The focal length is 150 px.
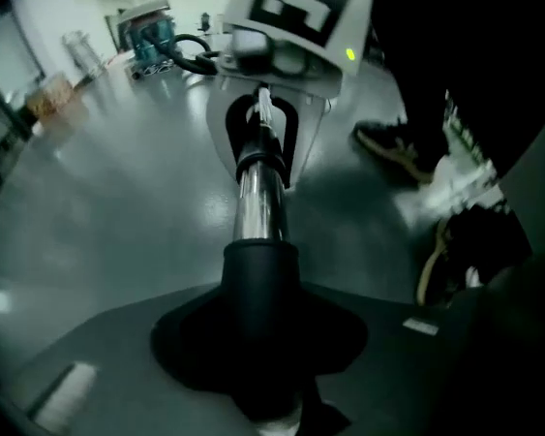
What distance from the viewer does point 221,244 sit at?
22.2cm

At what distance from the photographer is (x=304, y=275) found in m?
0.233

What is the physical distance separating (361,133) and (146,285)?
2.126 ft

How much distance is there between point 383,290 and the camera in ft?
0.812

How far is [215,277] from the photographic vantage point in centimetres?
20.1

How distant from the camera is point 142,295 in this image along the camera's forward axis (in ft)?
0.535

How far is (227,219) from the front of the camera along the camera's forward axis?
23.9cm

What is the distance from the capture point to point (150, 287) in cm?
17.2

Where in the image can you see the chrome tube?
[260,203]

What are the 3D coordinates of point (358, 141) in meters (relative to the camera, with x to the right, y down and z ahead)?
(0.273, -0.233, 0.393)

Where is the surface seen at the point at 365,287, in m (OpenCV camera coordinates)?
(0.178, 0.132, 0.243)

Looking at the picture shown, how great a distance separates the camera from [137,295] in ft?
0.526
